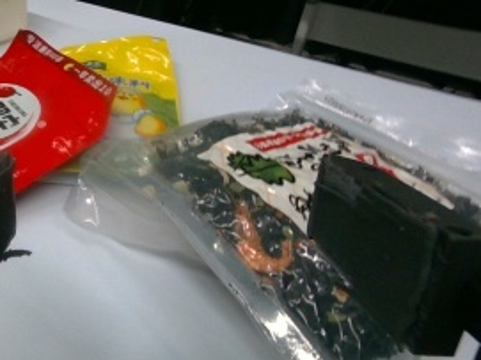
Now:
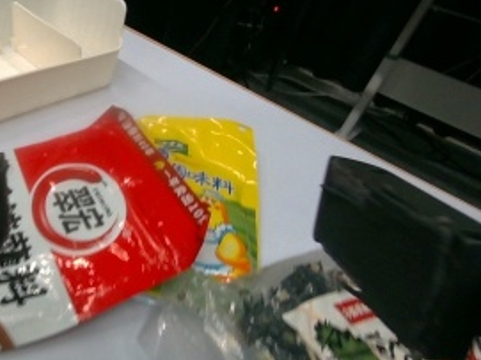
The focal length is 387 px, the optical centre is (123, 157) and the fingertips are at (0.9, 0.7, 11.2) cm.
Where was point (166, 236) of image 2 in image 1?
[78, 117]
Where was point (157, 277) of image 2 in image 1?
[72, 150]
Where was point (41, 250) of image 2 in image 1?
out of view
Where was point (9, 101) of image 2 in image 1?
out of view
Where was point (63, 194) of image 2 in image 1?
out of view
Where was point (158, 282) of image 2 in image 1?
[75, 155]
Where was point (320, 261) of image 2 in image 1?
[235, 119]
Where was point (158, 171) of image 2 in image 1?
[69, 70]
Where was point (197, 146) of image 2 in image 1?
[114, 61]
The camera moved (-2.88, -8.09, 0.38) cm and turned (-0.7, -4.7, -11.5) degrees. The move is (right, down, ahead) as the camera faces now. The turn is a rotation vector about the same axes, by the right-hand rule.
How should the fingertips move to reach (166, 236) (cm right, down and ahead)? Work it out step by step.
In image 1: (78, 117)
Lens distortion: small
Without the rotation = (78, 117) rotated by (0.7, 4.7, 11.5) degrees = (119, 107)
Shift in y = 107 − 236 = -129 px
Pixels from centre = 107 − 157 = -50 px
Depth = (focal length × move down − pixels from centre × move ahead) / shift = (387 × (-8.09) − (-50) × 0.38) / (-129) = (-3130.83 − (-19)) / (-129) = -3111.83 / (-129) = 24.1 cm
Right of the camera = (x − centre x) × depth / focal length = (166 − 123) × 24.1 / 387 = 2.7 cm
Down from the camera = (y − centre y) × depth / focal length = (236 − 157) × 24.1 / 387 = 4.9 cm
Offset = (right, down, depth) − fingertips = (2.7, 4.9, 24.1) − (0.9, 0.7, 11.2) = (1.8, 4.2, 12.9) cm
Is that point where the fingertips would close? no
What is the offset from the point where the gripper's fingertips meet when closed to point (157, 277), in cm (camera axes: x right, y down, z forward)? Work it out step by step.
In image 1: (72, 150)
Lens distortion: small
Without the rotation = (72, 150) rotated by (0.7, 4.7, 11.5) degrees = (107, 139)
Shift in y = 139 − 277 = -138 px
Pixels from centre = 139 − 157 = -18 px
Depth = (focal length × move down − pixels from centre × move ahead) / shift = (387 × (-8.09) − (-18) × 0.38) / (-138) = (-3130.83 − (-6.84)) / (-138) = -3123.99 / (-138) = 22.6 cm
Right of the camera = (x − centre x) × depth / focal length = (157 − 123) × 22.6 / 387 = 2.0 cm
Down from the camera = (y − centre y) × depth / focal length = (277 − 157) × 22.6 / 387 = 7.0 cm
Offset = (right, down, depth) − fingertips = (2.0, 7.0, 22.6) − (0.9, 0.7, 11.2) = (1.1, 6.3, 11.4) cm
Is that point where the fingertips would close? no
